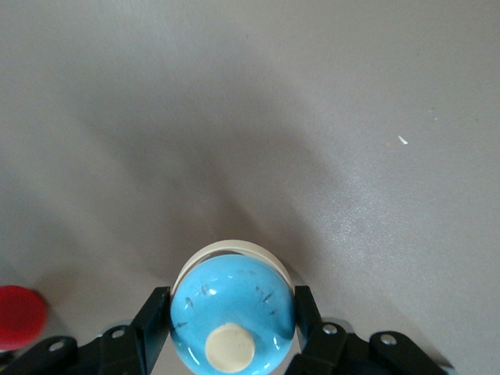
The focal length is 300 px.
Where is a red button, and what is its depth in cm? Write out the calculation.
Pixel: (23, 308)
Edge pixels: (23, 287), (23, 346)
Apparent size = 346 - 287 = 59 px
Physical size ~ 3.3 cm
Depth = focal length * physical size / apparent size = 300 * 3.3 / 59 = 16.8 cm
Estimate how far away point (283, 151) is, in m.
0.17
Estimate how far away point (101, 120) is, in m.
0.17
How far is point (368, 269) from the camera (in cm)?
17.0
